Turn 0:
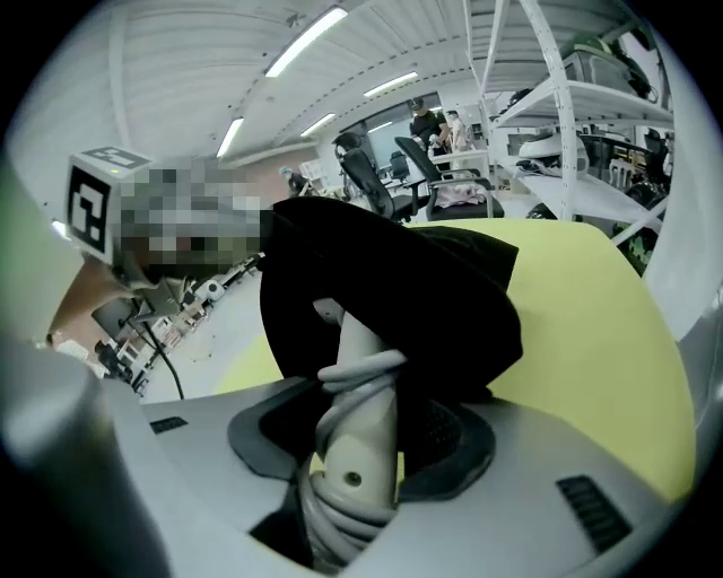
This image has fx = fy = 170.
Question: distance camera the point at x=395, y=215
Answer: ~1.34 m

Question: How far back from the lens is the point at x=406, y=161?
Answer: ~4.26 m

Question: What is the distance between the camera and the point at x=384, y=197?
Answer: ~1.27 m

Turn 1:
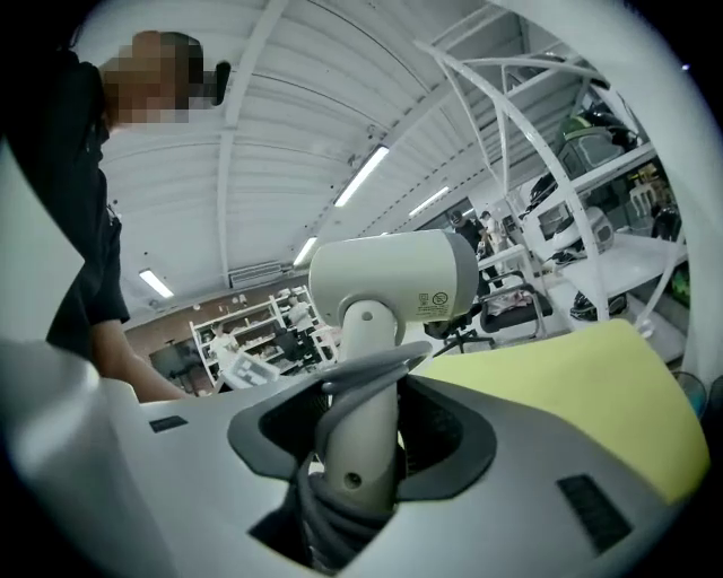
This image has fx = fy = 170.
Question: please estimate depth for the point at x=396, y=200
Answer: ~4.00 m

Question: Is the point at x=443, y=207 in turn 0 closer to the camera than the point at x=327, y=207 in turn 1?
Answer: yes

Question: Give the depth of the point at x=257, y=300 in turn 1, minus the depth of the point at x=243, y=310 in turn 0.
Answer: 1.95 m

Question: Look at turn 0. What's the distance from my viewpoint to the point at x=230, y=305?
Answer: ~2.37 m

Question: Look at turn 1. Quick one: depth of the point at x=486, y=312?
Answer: ~1.03 m

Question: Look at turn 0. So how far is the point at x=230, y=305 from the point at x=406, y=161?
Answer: ~5.64 m

